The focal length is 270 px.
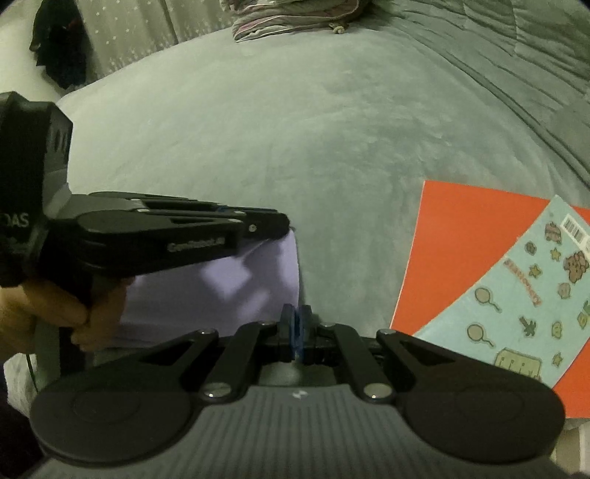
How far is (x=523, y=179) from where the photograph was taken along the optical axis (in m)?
0.18

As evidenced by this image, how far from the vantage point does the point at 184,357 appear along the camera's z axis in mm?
66

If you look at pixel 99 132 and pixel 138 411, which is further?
pixel 99 132

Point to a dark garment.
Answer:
(59, 44)

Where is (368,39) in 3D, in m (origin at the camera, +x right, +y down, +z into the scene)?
(0.161, -0.466, 0.480)

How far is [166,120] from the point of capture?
380 mm

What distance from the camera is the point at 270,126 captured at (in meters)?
0.30

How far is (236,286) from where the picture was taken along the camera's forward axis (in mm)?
181

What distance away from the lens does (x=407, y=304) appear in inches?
6.03

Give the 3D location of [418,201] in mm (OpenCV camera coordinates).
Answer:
(94, -33, 196)

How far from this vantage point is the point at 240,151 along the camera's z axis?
27.5 centimetres

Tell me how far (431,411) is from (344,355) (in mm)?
34

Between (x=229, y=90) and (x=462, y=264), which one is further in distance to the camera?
(x=229, y=90)

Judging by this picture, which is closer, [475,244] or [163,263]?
[163,263]

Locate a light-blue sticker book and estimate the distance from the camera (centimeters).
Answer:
(523, 301), 12.3 centimeters

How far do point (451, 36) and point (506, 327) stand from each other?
515 mm

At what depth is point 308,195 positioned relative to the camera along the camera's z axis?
0.22m

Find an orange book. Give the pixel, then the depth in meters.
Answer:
(460, 240), 0.165 meters

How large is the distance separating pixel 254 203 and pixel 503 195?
0.674 ft

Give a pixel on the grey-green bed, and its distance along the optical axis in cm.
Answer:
(295, 129), 28.4 cm

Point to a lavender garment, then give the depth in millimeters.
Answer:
[221, 287], 182 millimeters

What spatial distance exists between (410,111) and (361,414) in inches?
12.35
